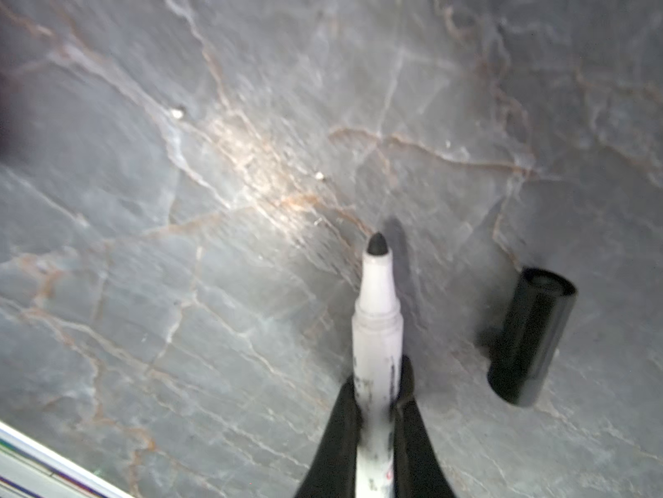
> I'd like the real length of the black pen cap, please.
close to 3.5 cm
